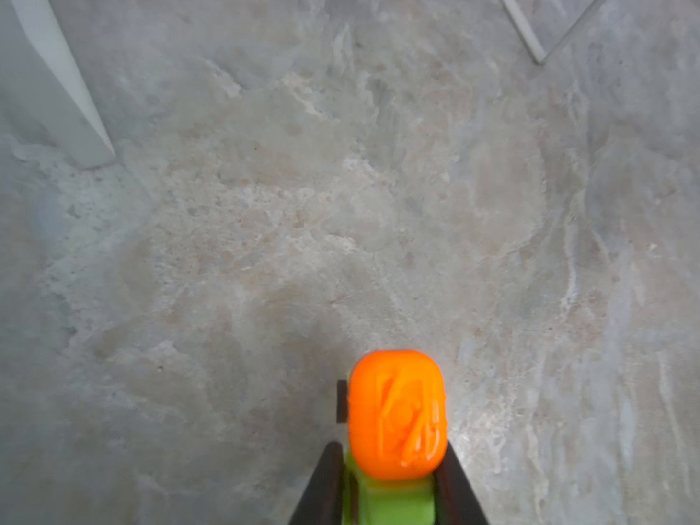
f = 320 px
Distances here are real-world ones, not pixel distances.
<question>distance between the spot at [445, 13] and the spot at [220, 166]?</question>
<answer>Approx. 0.188m.</answer>
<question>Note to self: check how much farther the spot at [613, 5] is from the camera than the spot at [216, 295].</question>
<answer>Approx. 0.155m.</answer>
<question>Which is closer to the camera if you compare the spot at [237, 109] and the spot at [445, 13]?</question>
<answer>The spot at [237, 109].</answer>
